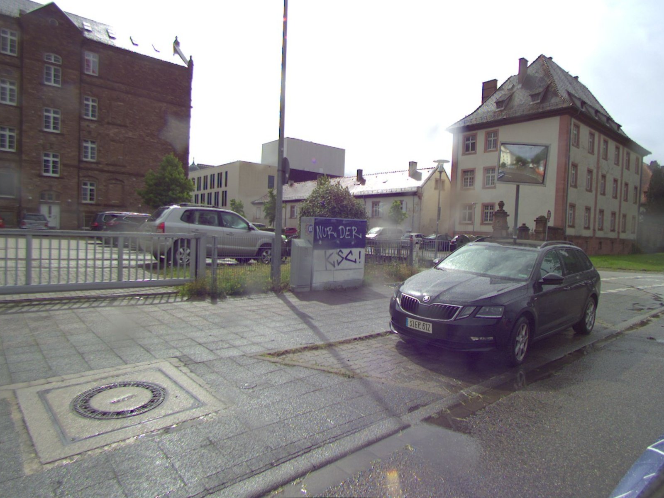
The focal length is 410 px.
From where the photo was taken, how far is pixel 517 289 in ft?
16.8

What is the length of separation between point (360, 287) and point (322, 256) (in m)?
1.28

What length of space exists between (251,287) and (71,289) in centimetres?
322

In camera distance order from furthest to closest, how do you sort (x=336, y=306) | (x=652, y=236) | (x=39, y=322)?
(x=652, y=236) → (x=336, y=306) → (x=39, y=322)

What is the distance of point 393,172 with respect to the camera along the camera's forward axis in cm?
5151

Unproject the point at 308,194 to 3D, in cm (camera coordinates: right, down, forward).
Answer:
(-79, -174, 1365)

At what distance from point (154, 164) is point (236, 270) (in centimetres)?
3658

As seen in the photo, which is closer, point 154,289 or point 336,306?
point 336,306

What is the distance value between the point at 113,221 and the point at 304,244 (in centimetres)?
1436

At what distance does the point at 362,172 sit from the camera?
184ft

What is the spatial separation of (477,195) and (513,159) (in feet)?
14.7

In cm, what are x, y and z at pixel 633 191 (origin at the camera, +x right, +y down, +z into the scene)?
(3342, -615, 4577)

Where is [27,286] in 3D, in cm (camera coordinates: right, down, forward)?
(-491, 58, 662)

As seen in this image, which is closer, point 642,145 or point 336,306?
point 336,306

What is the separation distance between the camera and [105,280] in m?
8.51

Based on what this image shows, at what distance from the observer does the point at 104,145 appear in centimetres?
3907

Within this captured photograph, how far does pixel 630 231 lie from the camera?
149 feet

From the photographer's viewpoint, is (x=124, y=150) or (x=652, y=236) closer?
(x=124, y=150)

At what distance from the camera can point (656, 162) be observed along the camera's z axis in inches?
2713

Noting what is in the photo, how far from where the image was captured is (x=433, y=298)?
16.6ft

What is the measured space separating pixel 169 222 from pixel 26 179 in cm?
3294

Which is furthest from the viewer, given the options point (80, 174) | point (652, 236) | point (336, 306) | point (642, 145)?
point (652, 236)

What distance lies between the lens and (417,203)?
44.9 m
